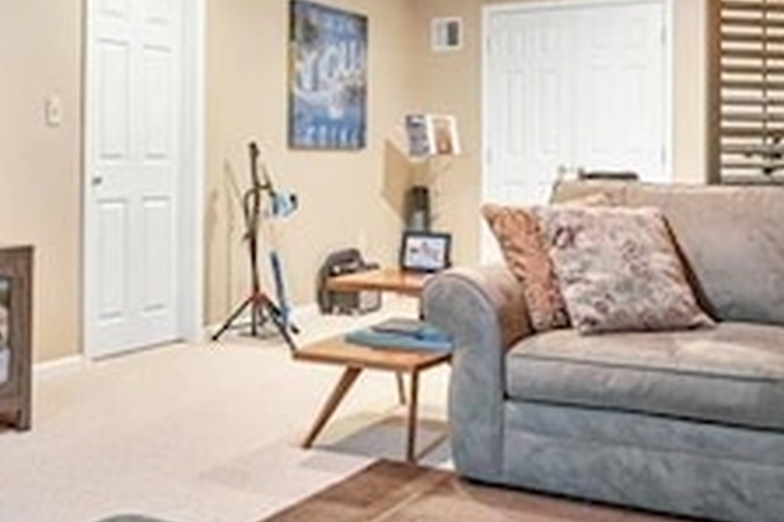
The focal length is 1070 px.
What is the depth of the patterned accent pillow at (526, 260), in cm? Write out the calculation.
Endpoints: (507, 205), (560, 328)
Real size ≈ 42.4 cm
Size in the image = √((560 − 507)² + (328 − 205)²) = 134 px
Depth = focal length × real size ÷ size in the image = 1070 × 42.4 ÷ 134 = 338.6 cm
